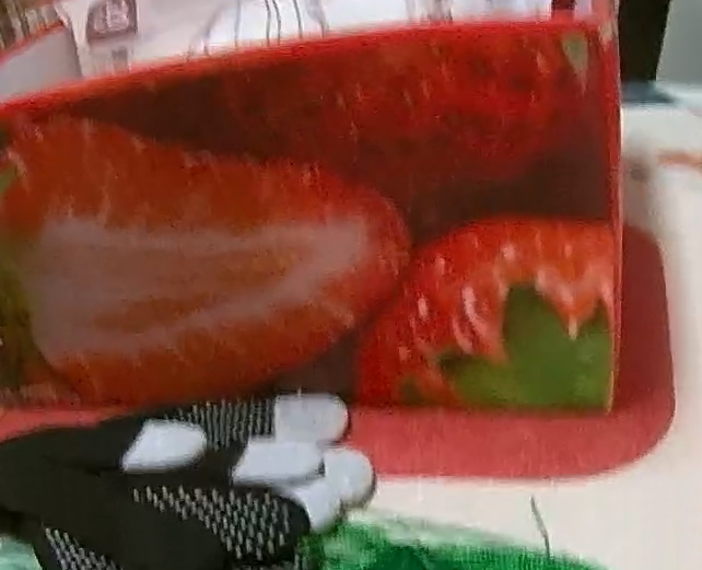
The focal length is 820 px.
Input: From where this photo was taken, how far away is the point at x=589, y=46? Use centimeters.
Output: 19.1 centimeters
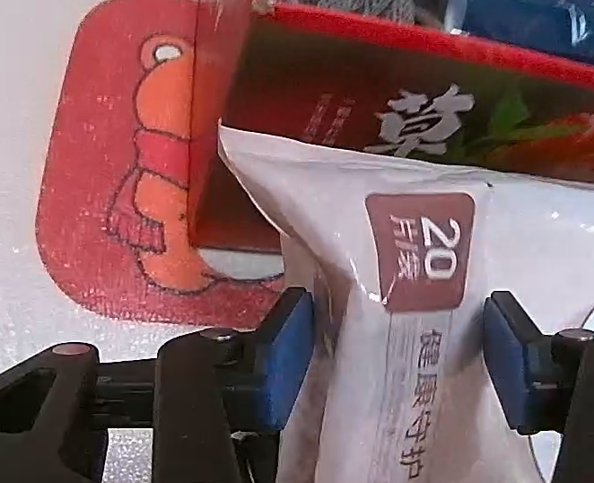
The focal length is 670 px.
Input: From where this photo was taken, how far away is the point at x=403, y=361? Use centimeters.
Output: 14.1 centimeters
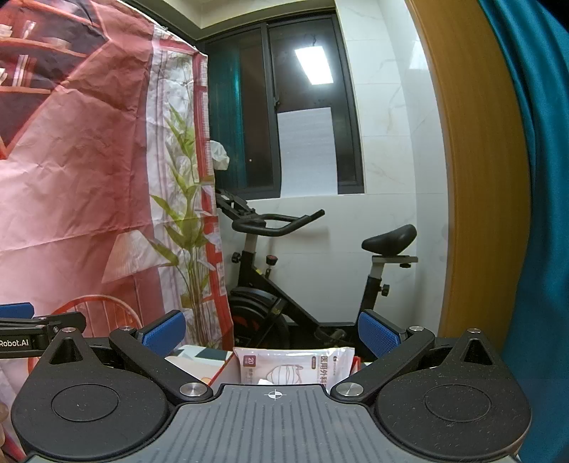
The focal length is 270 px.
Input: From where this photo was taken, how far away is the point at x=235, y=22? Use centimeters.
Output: 134.0 centimeters
